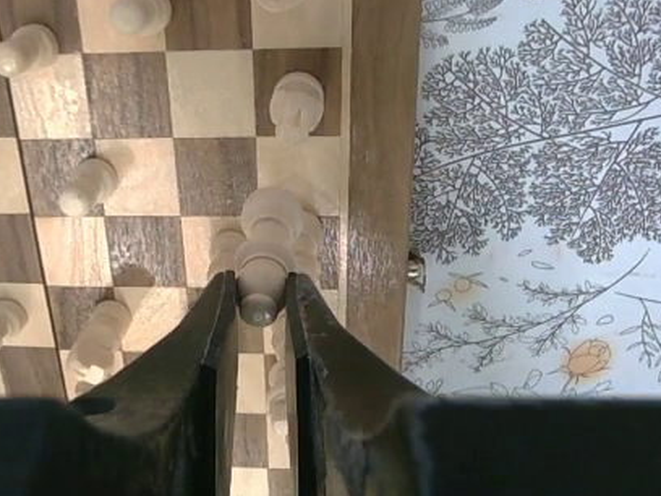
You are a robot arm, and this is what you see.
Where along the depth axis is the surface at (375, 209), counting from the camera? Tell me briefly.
Roughly 23.5 cm from the viewpoint.

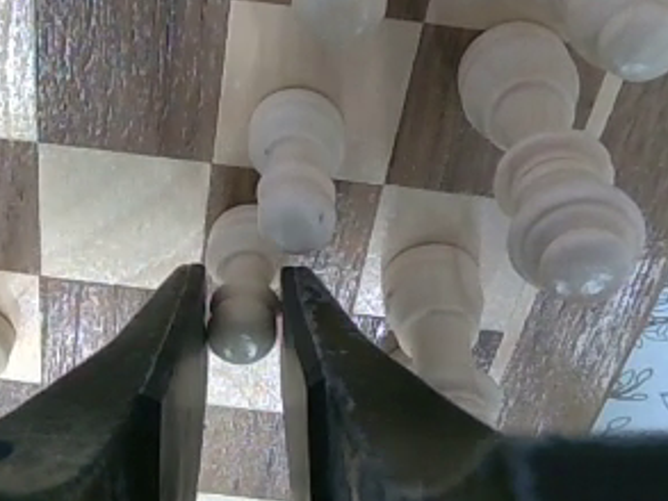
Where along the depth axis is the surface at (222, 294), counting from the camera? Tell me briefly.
Roughly 14.1 cm from the viewpoint.

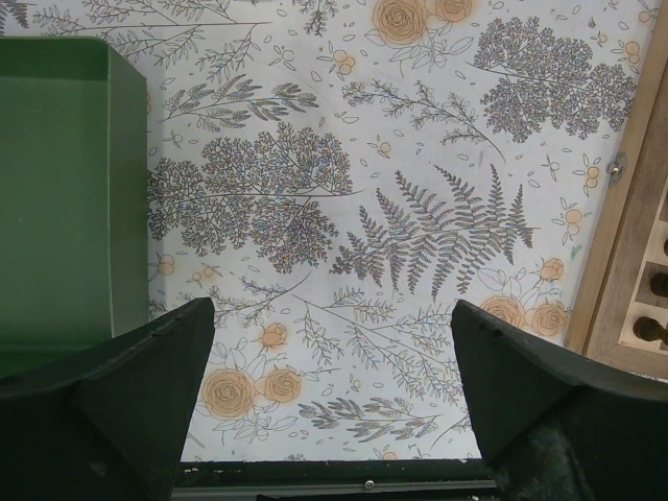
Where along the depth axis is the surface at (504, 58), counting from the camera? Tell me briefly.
Roughly 29.7 cm from the viewpoint.

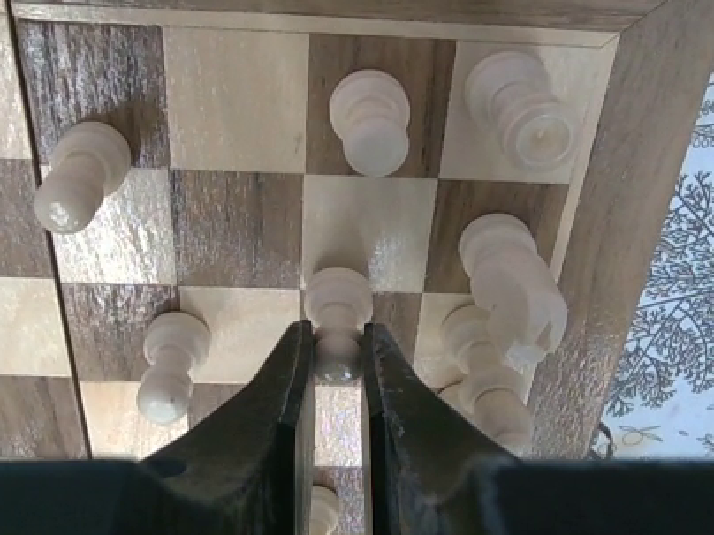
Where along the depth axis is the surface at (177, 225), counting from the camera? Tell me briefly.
Roughly 15.8 cm from the viewpoint.

